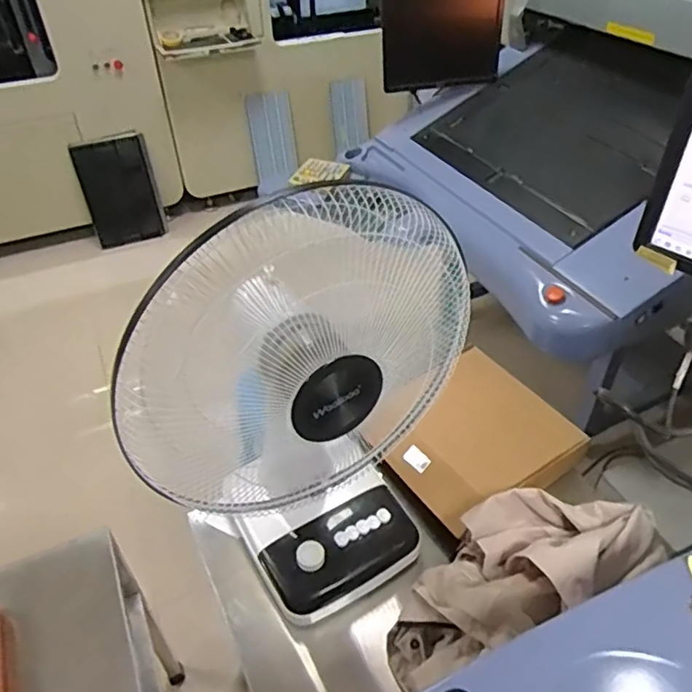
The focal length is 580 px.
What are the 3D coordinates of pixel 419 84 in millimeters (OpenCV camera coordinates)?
(241, -860, 1902)

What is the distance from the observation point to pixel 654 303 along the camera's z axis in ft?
4.077

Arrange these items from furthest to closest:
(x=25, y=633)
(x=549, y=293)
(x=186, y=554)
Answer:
(x=186, y=554), (x=549, y=293), (x=25, y=633)

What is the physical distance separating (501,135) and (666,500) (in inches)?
42.78

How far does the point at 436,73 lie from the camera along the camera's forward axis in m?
1.879

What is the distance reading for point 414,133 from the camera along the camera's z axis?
1.882m

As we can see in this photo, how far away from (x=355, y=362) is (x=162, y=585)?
46.98 inches

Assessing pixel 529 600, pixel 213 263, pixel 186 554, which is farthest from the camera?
pixel 186 554

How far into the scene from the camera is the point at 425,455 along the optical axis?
1.084 m

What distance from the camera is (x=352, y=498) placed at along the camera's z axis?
1.021 m

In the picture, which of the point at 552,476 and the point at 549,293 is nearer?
the point at 552,476

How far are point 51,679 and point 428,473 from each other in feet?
2.222

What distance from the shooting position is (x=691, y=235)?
620mm

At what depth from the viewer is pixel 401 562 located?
96.3cm

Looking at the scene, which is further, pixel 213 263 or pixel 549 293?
pixel 549 293

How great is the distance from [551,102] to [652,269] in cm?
73.0

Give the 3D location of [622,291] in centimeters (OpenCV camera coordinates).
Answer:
(58.8, -11.5, 122.9)

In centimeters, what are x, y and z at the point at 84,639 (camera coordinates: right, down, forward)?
(-40.9, 46.0, 90.6)

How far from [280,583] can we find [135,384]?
473mm

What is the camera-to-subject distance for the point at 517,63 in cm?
188.7

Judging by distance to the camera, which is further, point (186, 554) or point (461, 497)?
point (186, 554)

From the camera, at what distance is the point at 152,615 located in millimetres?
1526

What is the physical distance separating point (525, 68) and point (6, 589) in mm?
1983
